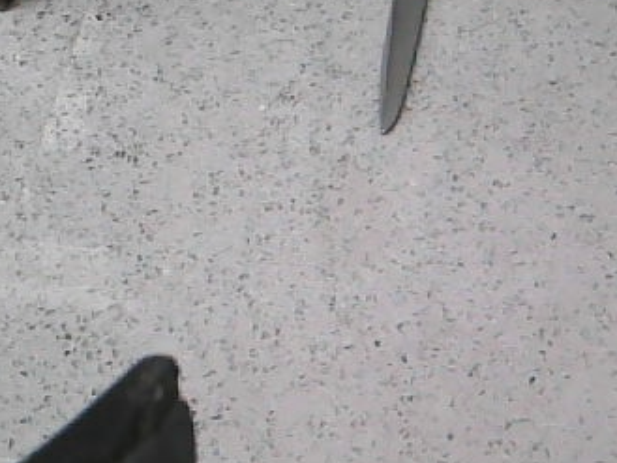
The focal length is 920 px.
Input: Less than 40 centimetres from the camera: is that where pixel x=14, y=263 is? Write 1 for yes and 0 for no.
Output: 1
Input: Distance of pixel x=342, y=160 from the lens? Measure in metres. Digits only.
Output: 0.334
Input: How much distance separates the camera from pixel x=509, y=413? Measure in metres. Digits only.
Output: 0.289
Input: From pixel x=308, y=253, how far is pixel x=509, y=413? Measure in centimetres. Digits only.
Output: 8.4
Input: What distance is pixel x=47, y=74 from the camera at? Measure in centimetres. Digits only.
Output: 35.5
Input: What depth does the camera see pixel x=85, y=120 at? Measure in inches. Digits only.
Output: 13.6
